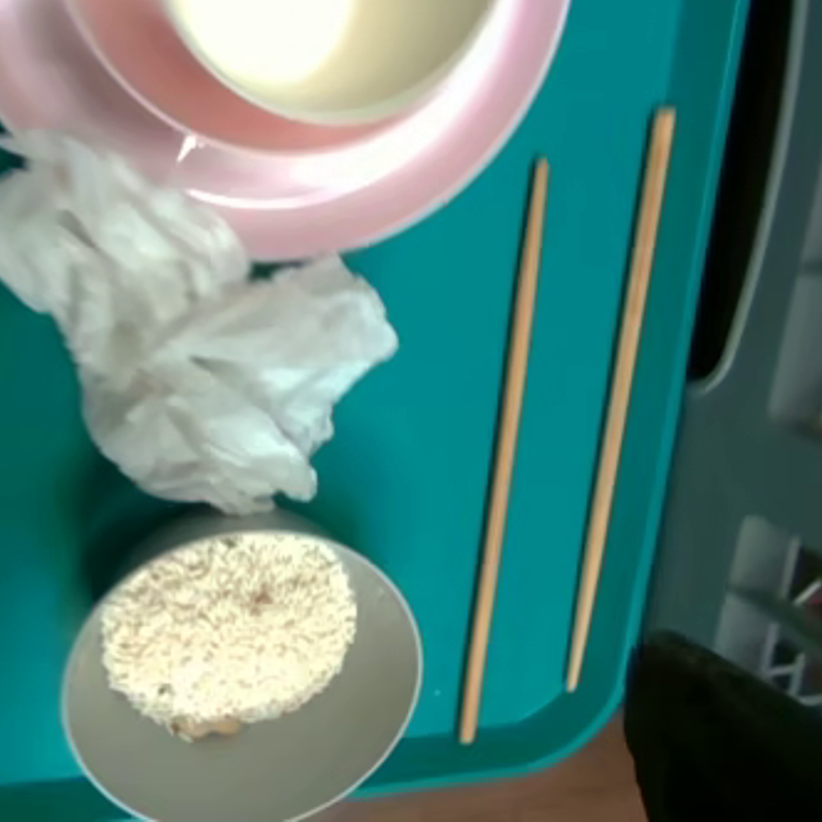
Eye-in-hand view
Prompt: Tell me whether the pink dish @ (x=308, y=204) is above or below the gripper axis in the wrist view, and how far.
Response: Up by 1 centimeter.

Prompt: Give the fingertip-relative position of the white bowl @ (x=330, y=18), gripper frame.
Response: Right by 1 centimeter, then up by 6 centimeters, then forward by 20 centimeters.

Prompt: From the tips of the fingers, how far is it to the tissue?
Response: 14 centimeters.

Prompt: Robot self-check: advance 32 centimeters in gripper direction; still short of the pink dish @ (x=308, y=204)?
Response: No.

